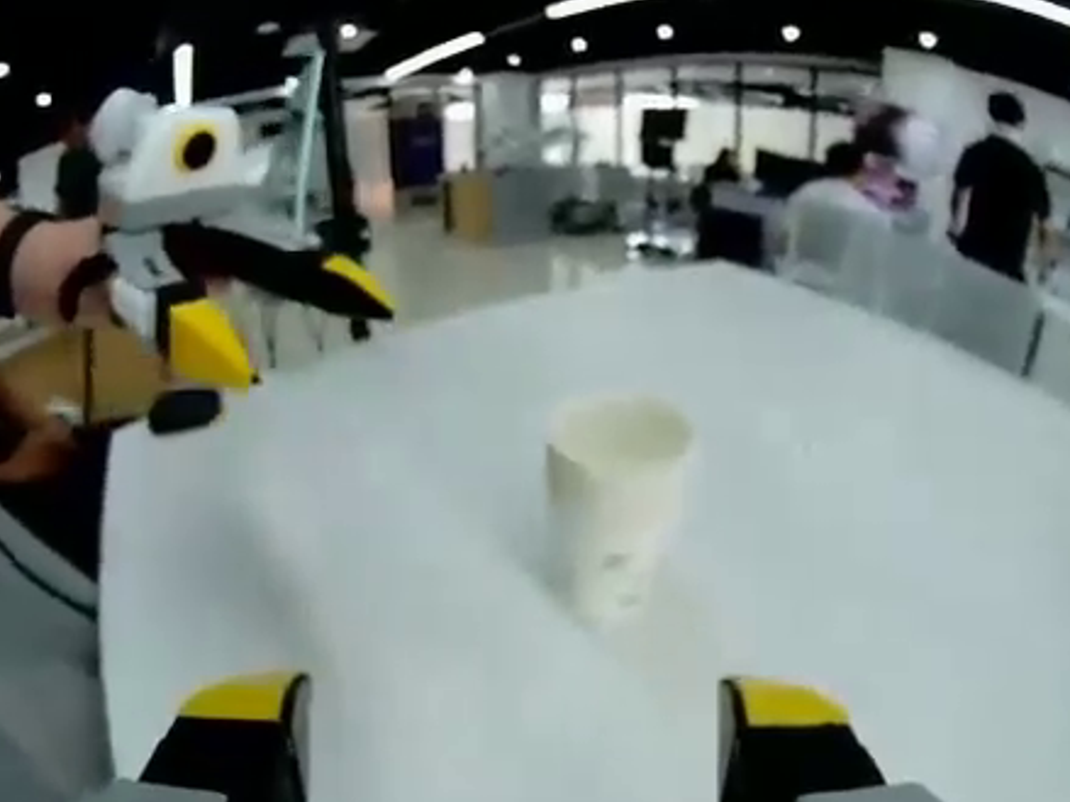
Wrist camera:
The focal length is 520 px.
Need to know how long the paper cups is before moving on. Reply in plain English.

12.3 centimetres or so.

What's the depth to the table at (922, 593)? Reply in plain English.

About 26.2 centimetres.

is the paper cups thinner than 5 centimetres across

Nope

